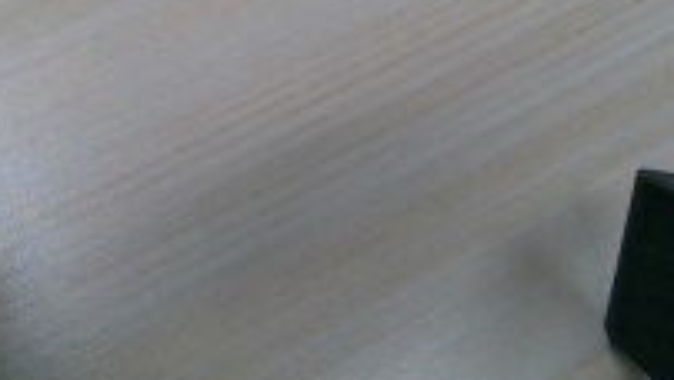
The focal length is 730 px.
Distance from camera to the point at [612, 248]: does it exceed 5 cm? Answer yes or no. yes
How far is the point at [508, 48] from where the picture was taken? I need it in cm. 12.7 cm
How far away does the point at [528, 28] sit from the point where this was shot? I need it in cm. 12.9 cm
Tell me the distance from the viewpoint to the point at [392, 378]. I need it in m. 0.102 m
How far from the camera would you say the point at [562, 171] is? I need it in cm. 11.9 cm
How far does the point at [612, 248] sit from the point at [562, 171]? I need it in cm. 1.3 cm
